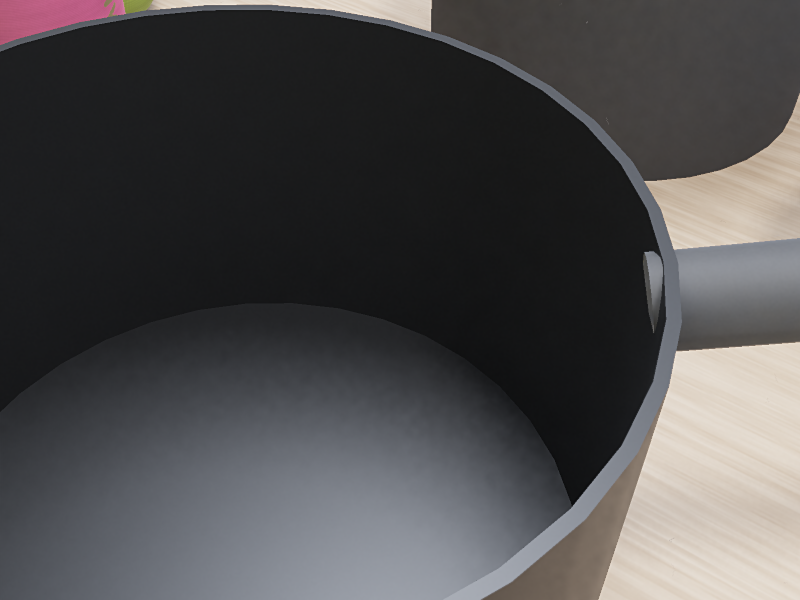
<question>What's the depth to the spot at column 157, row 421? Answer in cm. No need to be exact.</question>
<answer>33</answer>
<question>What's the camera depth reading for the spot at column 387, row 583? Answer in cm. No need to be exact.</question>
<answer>29</answer>
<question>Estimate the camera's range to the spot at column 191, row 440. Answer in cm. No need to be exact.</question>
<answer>32</answer>
